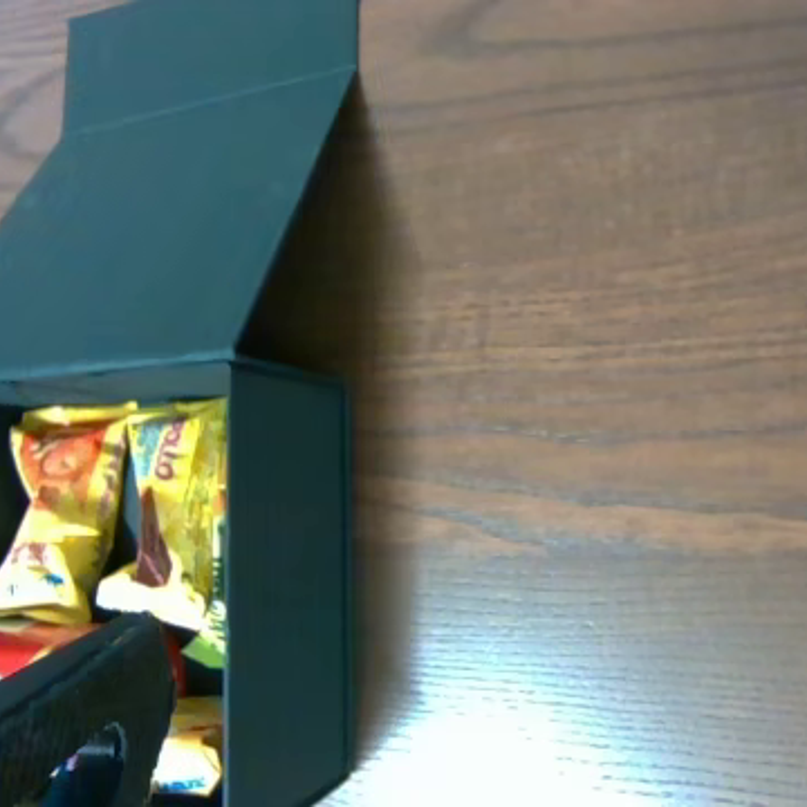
How far are the tips of the gripper jaws from the yellow Apollo packet located at (66, 438), in millimetres? Leave out the unit.

351

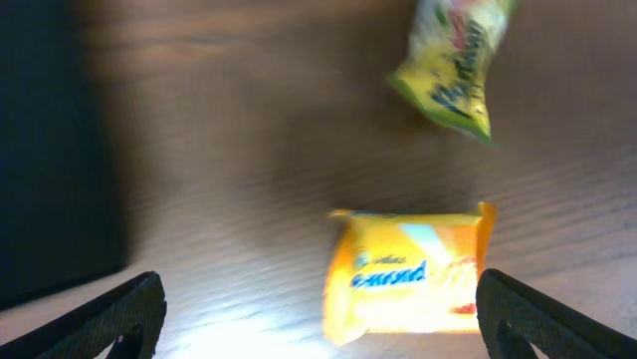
How far are the tips of the gripper jaws from the yellow Apollo packet located at (408, 265), in millimetres? Leave out the unit.

63

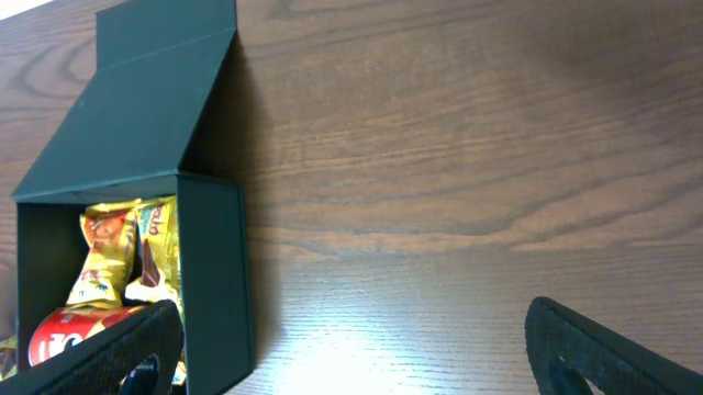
How far are the tips of the gripper jaws from the yellow Apollo packet located at (108, 219), in millimetres? Leave out the unit.

366

